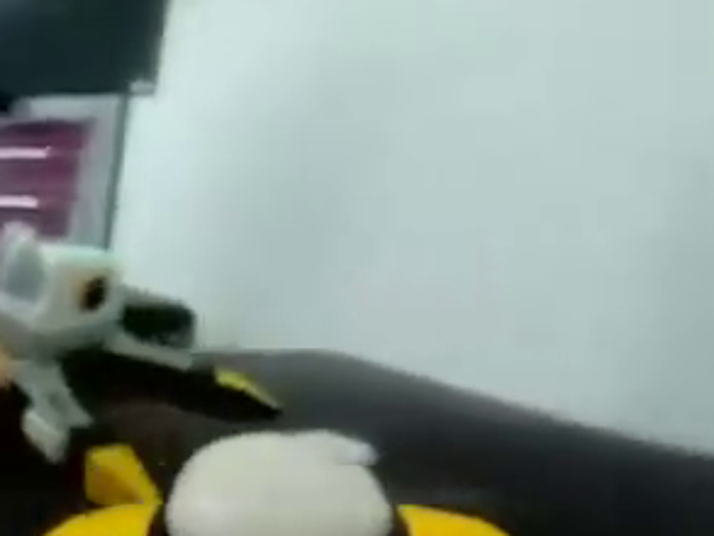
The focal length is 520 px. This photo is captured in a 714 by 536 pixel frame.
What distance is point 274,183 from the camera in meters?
1.114

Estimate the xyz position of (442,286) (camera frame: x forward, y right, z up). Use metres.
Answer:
(0.740, 0.124, -0.026)

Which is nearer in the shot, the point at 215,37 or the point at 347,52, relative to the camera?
the point at 347,52

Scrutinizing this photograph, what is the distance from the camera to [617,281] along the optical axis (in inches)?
20.85

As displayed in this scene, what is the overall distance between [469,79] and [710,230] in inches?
15.78

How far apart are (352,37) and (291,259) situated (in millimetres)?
461

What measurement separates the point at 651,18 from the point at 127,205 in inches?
82.75

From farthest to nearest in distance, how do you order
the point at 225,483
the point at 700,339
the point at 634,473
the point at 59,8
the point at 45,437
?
the point at 59,8, the point at 700,339, the point at 634,473, the point at 45,437, the point at 225,483

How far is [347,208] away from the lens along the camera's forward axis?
2.994 ft

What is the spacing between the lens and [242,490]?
0.101 metres

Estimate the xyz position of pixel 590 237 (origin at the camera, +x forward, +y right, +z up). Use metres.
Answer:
(0.559, 0.275, 0.035)

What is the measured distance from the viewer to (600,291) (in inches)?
21.57

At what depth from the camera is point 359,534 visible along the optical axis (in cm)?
9.8

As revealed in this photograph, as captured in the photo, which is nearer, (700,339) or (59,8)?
(700,339)

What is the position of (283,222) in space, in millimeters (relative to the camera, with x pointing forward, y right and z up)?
(1082, -154, 96)

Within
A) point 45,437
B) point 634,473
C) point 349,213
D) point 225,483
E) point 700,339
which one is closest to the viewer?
point 225,483

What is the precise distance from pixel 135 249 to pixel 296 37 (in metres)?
1.277

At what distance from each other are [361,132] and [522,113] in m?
0.332

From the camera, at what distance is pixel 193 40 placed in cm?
154.6

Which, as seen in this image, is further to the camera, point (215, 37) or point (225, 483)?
point (215, 37)

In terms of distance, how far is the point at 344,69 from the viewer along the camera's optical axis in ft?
3.036

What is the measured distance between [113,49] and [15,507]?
0.657 m

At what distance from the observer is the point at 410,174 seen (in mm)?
795
